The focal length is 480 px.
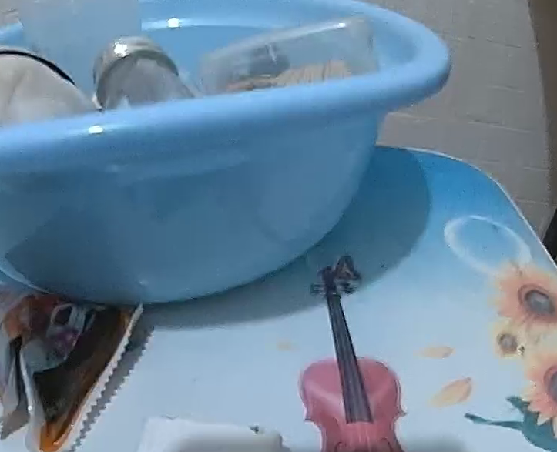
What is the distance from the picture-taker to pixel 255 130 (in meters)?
0.101

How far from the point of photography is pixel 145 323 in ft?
0.561

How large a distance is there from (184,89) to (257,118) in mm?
66

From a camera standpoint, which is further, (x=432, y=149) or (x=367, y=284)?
(x=432, y=149)

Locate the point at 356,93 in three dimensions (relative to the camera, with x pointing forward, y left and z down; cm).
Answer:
(11.1, -1.9, -3.3)

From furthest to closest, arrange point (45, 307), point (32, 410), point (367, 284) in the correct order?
point (367, 284) > point (45, 307) > point (32, 410)

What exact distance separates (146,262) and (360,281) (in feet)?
0.303

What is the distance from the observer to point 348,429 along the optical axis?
13.8 cm

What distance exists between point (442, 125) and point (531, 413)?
2.305 feet

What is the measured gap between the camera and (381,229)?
0.227m

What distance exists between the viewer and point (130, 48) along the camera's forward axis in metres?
0.163

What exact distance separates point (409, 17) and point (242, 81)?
0.602 meters

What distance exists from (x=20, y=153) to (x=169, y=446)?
76 millimetres

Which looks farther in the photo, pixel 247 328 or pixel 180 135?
pixel 247 328

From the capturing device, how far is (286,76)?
0.589 feet

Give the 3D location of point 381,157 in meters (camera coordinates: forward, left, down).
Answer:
(0.289, -0.064, -0.044)

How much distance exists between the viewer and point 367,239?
22.0 cm

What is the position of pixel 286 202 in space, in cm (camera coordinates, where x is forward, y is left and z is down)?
(15.4, -0.3, -0.8)

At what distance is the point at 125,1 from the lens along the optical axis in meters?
0.230

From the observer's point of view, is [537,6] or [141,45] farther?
[537,6]

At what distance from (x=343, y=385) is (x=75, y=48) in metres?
0.208

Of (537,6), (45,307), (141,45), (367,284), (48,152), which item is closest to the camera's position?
(48,152)

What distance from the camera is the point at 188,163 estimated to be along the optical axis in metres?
0.119
